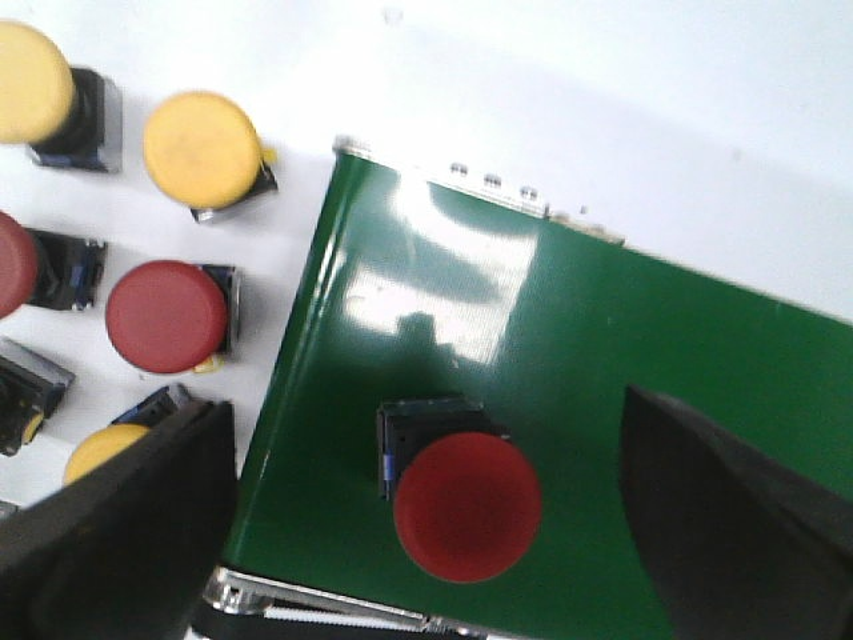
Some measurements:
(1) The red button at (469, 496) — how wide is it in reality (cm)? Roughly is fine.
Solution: Roughly 4 cm
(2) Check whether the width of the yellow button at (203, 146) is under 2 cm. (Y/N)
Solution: N
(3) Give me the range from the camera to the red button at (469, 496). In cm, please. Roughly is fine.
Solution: Roughly 16 cm
